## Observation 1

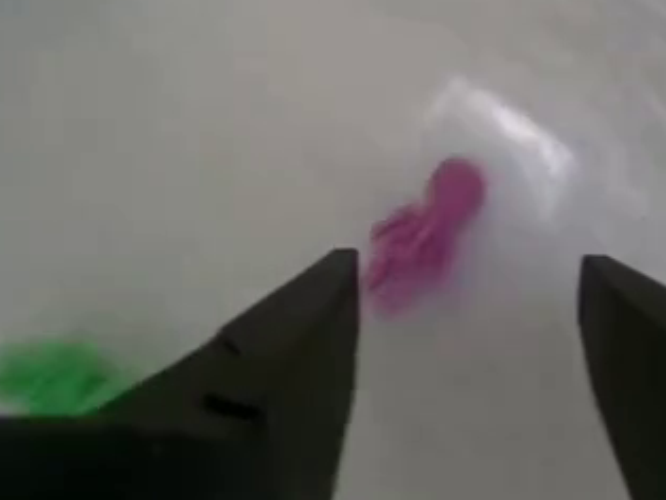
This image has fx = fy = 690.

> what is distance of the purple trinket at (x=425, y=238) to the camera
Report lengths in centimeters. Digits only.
15.2
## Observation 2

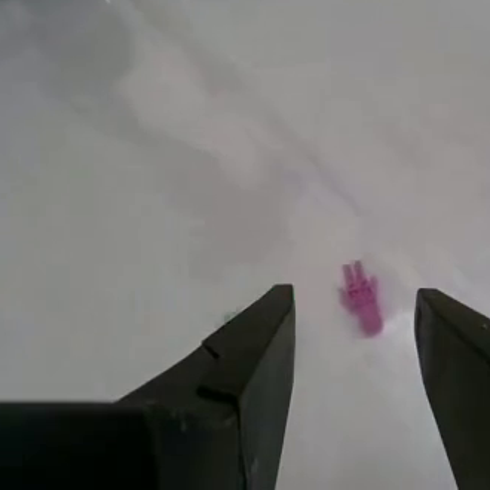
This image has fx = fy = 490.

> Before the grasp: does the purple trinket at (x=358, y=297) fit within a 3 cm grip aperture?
yes
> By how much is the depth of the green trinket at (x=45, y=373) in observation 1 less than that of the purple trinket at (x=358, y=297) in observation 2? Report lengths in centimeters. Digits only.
10.1
